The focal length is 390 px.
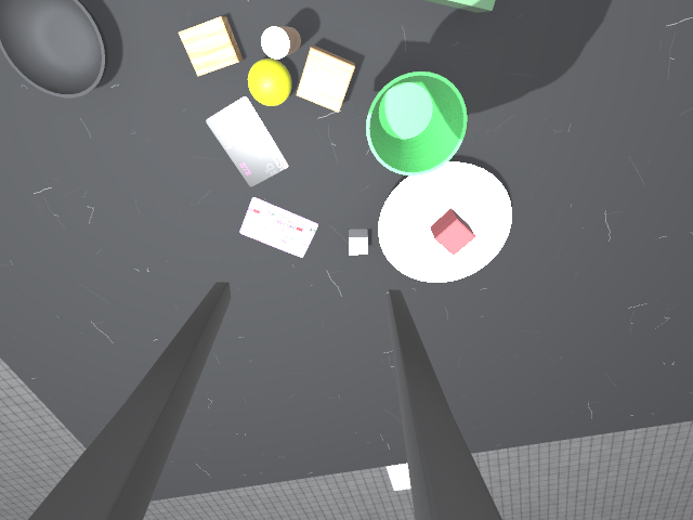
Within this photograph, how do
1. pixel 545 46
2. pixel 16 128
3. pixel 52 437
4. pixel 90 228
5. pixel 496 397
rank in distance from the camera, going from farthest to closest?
pixel 52 437
pixel 496 397
pixel 90 228
pixel 16 128
pixel 545 46

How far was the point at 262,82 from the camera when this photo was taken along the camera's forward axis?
0.369 m

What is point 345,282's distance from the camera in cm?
53.3

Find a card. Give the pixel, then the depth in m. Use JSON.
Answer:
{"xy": [247, 141], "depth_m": 0.437}

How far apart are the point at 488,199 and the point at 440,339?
22.7 centimetres

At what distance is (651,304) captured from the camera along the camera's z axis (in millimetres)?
552

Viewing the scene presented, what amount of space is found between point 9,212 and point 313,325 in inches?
15.93

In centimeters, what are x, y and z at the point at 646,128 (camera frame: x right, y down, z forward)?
(32.8, -14.4, 43.1)

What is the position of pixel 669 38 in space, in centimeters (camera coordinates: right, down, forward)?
(31.8, -21.8, 38.7)

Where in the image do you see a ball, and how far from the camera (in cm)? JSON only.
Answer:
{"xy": [270, 81], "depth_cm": 36.8}

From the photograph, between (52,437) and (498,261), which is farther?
(52,437)

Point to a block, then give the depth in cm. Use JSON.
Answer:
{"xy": [325, 78], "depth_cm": 36.6}

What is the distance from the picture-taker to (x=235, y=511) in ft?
7.663

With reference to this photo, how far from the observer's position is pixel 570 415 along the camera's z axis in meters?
0.670

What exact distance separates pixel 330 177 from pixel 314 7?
16.7 centimetres

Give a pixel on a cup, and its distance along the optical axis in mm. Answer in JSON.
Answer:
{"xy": [416, 124], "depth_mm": 425}

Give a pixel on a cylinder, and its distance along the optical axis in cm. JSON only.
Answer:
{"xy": [279, 41], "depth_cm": 31.1}

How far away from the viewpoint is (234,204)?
47.6 cm

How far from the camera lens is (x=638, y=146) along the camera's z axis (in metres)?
0.441

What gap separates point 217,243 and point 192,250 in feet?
0.117

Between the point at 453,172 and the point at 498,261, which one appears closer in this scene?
the point at 453,172

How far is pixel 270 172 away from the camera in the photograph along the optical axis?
1.493ft
